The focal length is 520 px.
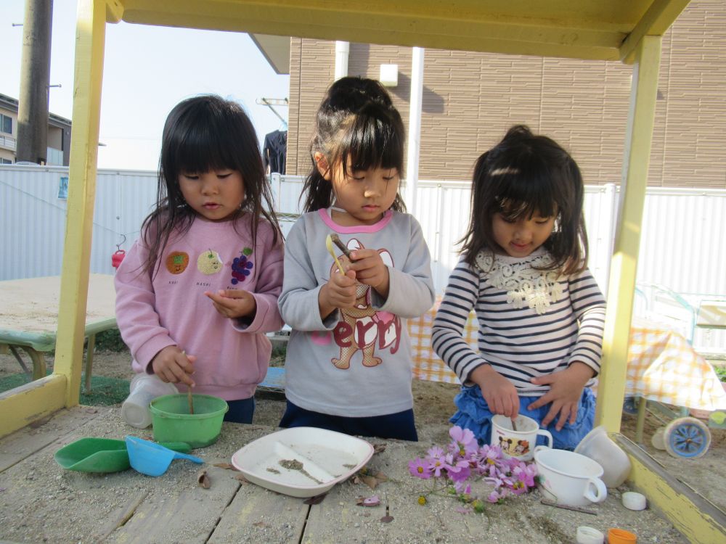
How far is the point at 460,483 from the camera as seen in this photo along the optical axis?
1.02 meters

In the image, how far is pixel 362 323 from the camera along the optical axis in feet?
4.62

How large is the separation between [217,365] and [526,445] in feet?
2.82

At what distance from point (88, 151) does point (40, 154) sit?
9994 mm

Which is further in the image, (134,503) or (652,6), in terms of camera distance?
(652,6)

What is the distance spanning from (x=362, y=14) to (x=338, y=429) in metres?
1.11

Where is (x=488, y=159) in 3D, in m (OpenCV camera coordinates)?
(0.37, -0.33, 1.51)

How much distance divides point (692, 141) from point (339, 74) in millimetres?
6206

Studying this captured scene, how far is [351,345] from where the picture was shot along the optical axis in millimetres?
1393

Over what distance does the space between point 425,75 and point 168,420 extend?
344 inches

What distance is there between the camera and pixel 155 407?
46.4 inches

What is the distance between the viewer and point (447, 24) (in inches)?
53.5

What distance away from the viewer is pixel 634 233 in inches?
49.2

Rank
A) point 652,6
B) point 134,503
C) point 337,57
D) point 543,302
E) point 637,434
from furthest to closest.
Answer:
point 337,57 > point 637,434 > point 543,302 > point 652,6 > point 134,503

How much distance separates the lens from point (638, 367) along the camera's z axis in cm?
325

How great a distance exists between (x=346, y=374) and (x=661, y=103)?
975cm

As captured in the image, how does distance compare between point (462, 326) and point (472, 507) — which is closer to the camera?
point (472, 507)

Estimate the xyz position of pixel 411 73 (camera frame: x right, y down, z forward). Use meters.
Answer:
(0.82, -3.39, 8.82)

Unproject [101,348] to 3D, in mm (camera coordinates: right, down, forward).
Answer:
(-2776, 813, 5480)

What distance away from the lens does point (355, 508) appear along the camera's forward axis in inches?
36.3

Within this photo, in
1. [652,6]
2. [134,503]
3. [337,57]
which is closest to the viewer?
[134,503]

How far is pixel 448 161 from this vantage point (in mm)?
9055
